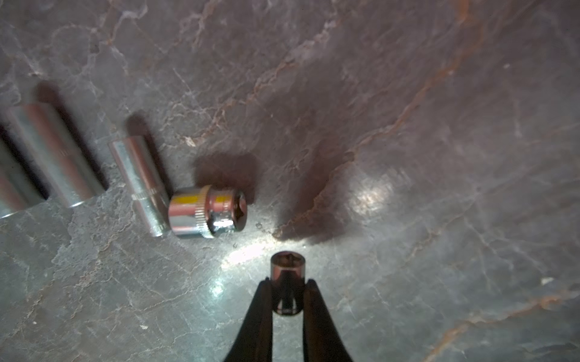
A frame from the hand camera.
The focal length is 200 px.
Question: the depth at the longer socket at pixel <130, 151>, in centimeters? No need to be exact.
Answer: 9 centimeters.

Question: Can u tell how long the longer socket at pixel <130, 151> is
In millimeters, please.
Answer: 47 millimeters.

